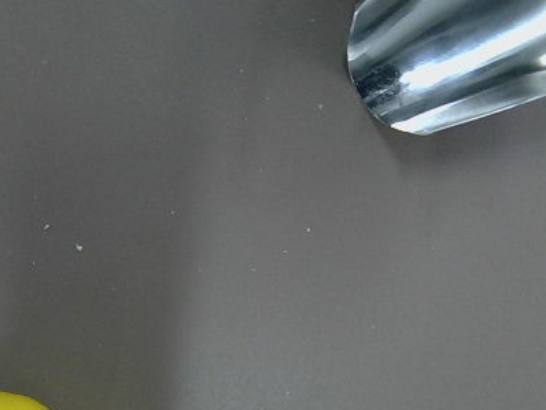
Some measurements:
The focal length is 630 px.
At what distance from the camera does the spot at pixel <62, 383> appear?
A) 33 cm
B) 18 cm
Answer: A
From where this photo was taken, how far away is the spot at pixel <70, 388>?
A) 51 cm
B) 22 cm
C) 33 cm
Answer: C
Need depth of the spot at pixel <534, 317> from the camera.
A) 33 cm
B) 53 cm
C) 86 cm
Answer: A
